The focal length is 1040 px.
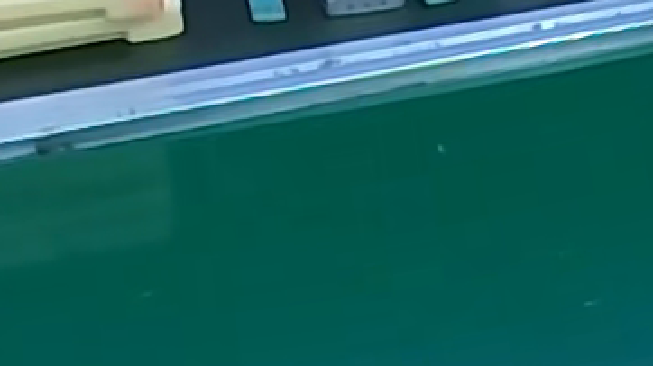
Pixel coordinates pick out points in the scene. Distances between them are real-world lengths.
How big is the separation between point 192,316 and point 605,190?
471 millimetres

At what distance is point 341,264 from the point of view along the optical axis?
1.17 m

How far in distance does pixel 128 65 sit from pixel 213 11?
0.254 ft

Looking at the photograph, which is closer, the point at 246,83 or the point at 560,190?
the point at 246,83

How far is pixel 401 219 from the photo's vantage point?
1.17 metres

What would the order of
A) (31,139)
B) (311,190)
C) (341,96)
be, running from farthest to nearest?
1. (311,190)
2. (341,96)
3. (31,139)

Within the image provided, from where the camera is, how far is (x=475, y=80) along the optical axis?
756 mm

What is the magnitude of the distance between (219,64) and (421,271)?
51.3 cm

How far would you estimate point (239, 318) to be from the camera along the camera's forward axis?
115.4cm

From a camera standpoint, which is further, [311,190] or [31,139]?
[311,190]

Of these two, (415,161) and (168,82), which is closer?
(168,82)

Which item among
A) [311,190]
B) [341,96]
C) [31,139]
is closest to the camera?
[31,139]

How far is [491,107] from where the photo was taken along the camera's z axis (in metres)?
1.15

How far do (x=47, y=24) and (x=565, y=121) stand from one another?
2.034 ft

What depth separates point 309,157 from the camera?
44.88 inches

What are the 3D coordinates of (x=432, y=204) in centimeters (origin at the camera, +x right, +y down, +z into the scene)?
(11.9, 2.5, 117.5)

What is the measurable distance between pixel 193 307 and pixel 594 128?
47.4 cm

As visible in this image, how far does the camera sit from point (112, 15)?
70.5cm

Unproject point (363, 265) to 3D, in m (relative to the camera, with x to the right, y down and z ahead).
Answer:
(0.042, 0.093, 1.171)

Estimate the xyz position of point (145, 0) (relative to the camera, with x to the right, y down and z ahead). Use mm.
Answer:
(-123, -124, 710)

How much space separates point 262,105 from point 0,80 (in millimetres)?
183

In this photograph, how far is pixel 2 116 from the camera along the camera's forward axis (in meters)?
0.66

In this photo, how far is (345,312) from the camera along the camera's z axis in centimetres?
117.7
